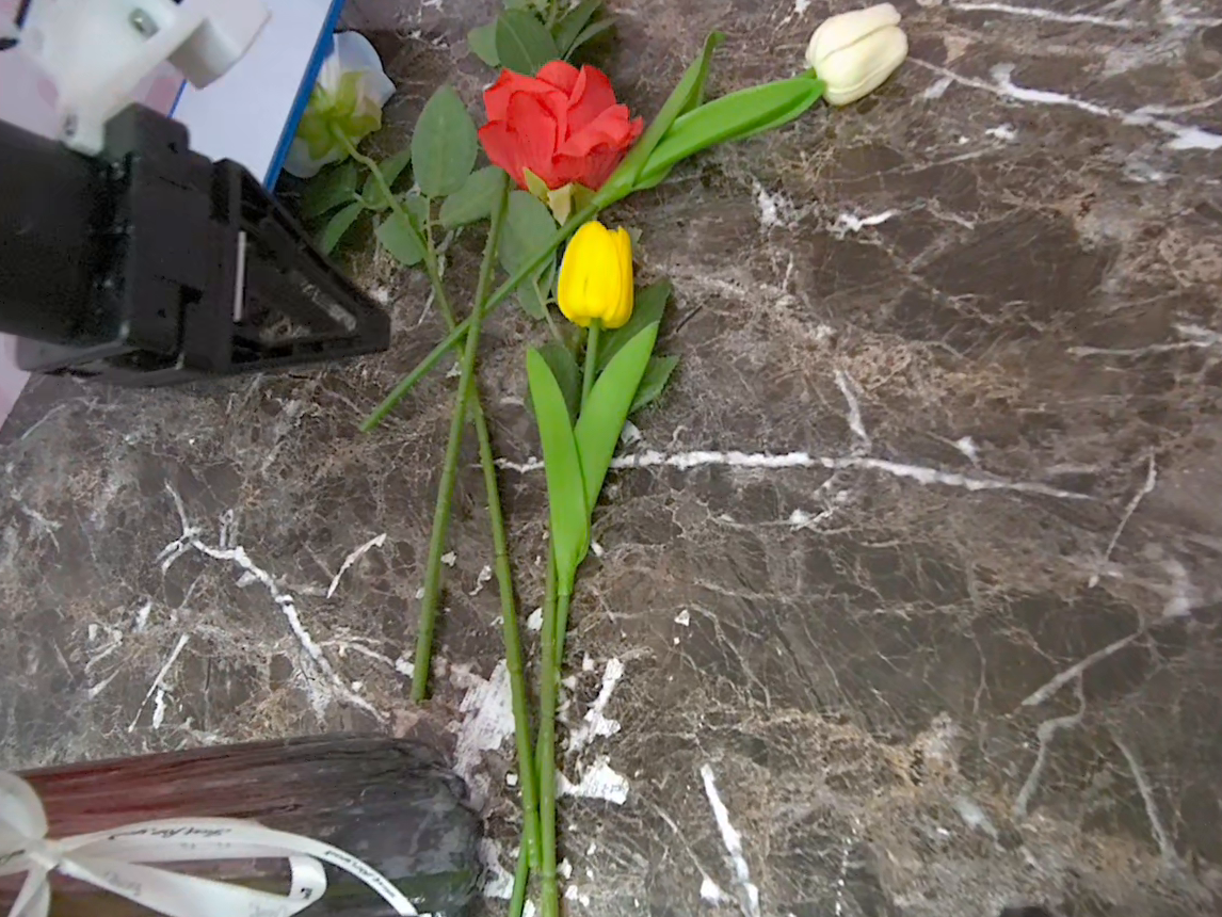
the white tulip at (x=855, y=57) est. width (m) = 0.043
